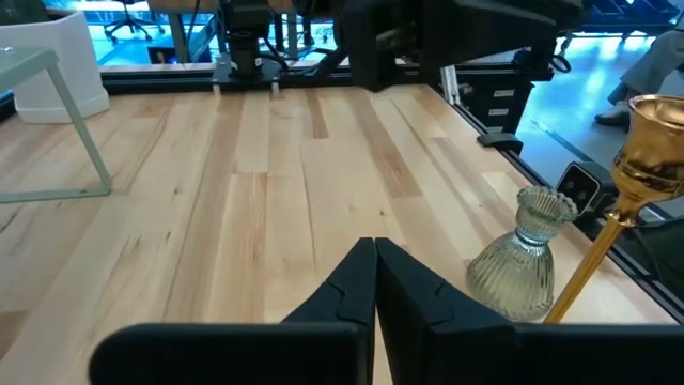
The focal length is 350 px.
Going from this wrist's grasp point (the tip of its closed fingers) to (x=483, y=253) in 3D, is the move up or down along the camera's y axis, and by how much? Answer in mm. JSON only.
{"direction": "down", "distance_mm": 31}

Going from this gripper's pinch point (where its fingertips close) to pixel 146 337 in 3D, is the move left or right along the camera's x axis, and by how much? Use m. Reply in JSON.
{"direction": "left", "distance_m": 0.030}

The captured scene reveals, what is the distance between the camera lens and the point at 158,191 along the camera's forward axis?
1.334 ft

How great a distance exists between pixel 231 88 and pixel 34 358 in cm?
53.1

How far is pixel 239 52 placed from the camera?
0.647m

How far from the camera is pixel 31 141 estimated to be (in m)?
0.497

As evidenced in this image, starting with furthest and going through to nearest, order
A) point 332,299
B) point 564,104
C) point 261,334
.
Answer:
point 564,104 → point 332,299 → point 261,334

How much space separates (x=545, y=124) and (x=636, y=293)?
258.9 cm

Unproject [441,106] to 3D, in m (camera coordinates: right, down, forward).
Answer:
(0.180, -0.166, 0.637)

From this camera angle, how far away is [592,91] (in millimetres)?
3066

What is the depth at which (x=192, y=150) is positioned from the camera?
0.489 m

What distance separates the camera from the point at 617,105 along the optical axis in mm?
2599

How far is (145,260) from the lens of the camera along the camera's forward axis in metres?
0.321

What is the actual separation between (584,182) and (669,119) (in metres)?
0.283

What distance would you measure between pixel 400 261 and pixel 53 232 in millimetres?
405

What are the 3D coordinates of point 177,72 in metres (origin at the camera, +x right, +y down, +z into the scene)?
(-0.339, -0.253, 0.701)

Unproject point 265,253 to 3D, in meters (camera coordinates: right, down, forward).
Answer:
(-0.075, 0.055, 0.331)

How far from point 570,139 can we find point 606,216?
2.366 m

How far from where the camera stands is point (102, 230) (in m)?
0.352

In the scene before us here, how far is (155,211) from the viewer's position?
0.377 meters

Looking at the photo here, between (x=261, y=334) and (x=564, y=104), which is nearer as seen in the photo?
(x=261, y=334)

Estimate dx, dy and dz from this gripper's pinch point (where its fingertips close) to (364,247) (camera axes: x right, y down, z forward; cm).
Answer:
(-0.4, -0.5, -1.3)

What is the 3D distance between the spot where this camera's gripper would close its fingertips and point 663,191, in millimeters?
106

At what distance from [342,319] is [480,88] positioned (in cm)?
78.9

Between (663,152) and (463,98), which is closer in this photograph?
(663,152)

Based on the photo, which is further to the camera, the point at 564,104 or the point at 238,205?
the point at 564,104

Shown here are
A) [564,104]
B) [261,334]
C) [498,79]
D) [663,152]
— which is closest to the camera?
[261,334]
